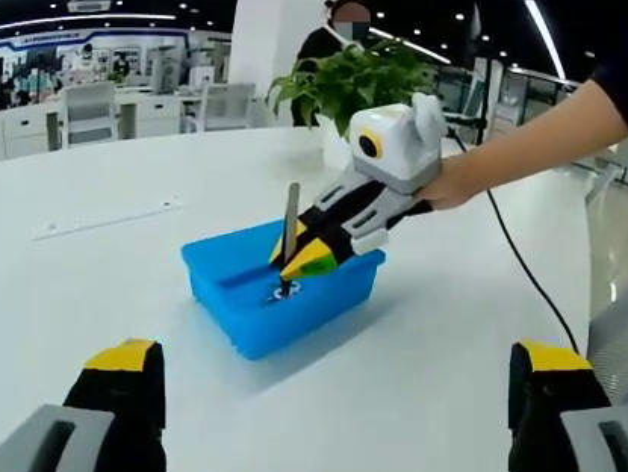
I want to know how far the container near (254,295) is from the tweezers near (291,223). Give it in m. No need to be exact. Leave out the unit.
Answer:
0.09
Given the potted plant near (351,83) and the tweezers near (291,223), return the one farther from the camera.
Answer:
potted plant
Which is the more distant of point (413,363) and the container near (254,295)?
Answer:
container near (254,295)
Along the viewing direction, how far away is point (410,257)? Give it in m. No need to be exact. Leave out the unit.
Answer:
0.42
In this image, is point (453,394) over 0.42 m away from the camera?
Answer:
no
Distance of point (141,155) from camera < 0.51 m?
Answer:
no
